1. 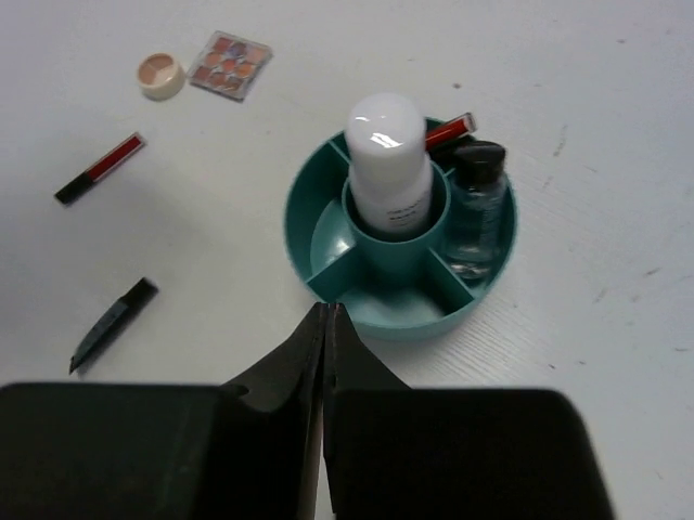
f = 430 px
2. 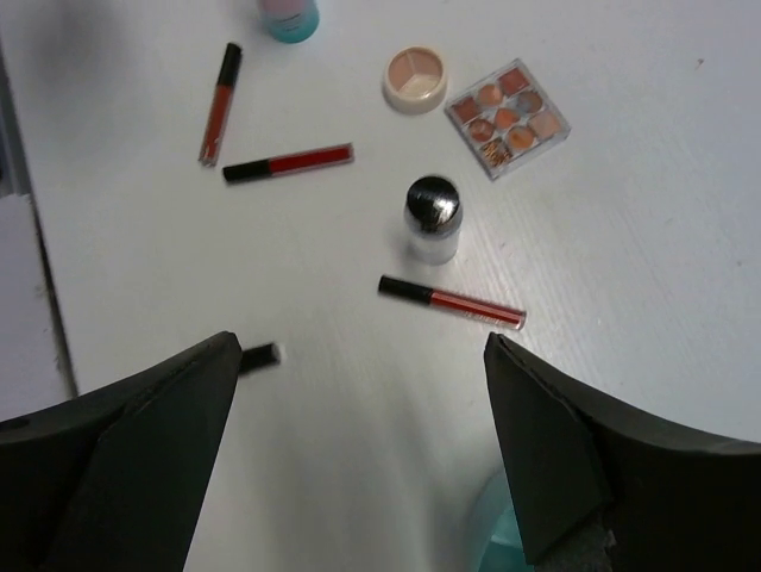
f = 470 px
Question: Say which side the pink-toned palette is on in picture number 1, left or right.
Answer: Left

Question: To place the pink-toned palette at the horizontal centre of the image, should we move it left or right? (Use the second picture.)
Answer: Left

